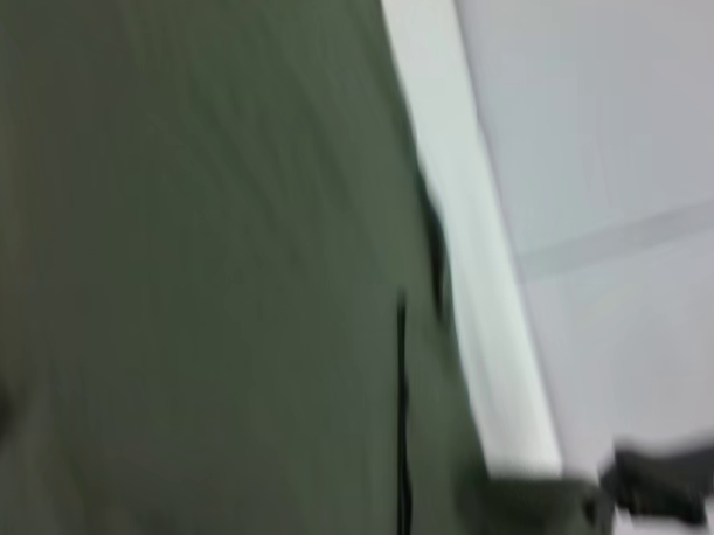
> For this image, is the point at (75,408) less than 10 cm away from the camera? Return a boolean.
False
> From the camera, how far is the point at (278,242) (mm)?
About 407 mm
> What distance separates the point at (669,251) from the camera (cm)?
About 86.3 cm
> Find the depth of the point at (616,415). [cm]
About 87.1 cm
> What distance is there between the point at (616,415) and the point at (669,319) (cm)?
About 13.1 cm
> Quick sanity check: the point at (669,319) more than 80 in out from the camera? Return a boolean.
False
